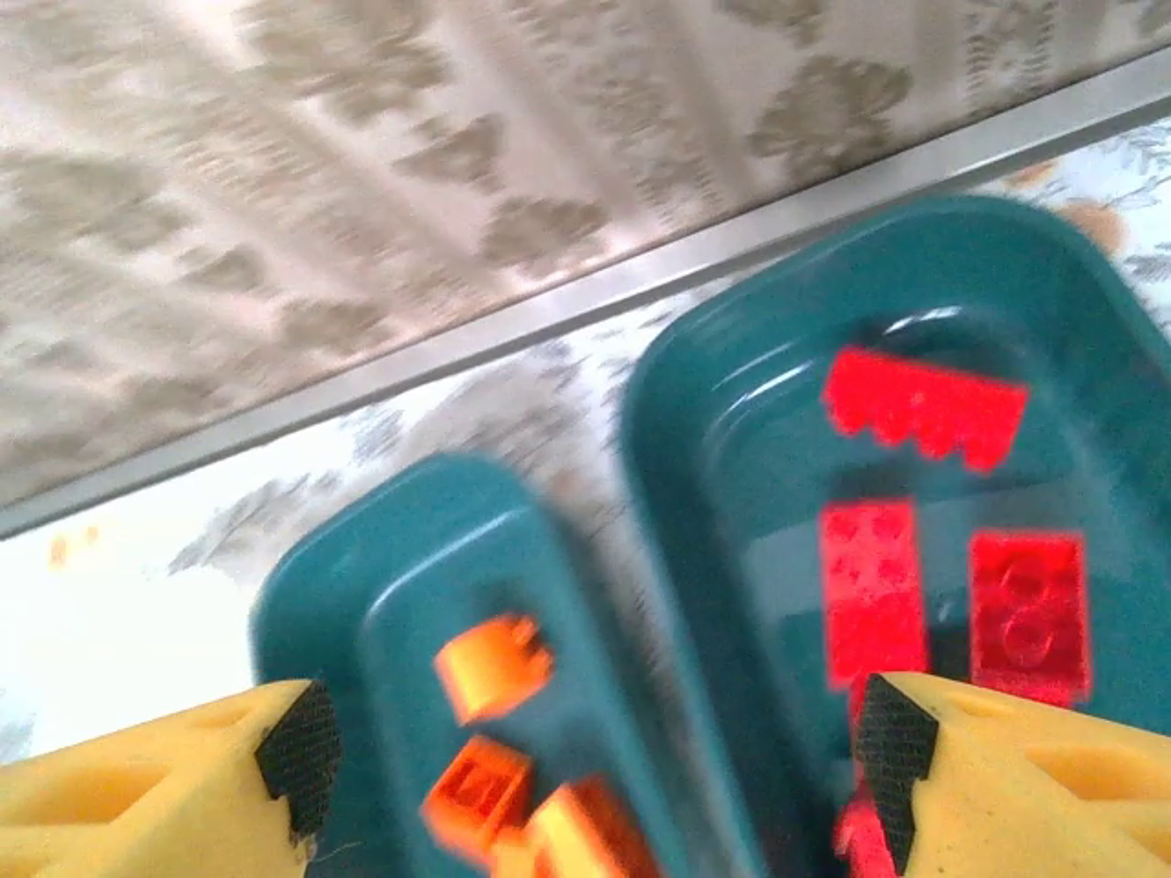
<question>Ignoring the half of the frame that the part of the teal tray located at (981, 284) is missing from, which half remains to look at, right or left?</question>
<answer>right</answer>
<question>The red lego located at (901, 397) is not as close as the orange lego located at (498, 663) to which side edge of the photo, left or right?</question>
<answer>left</answer>
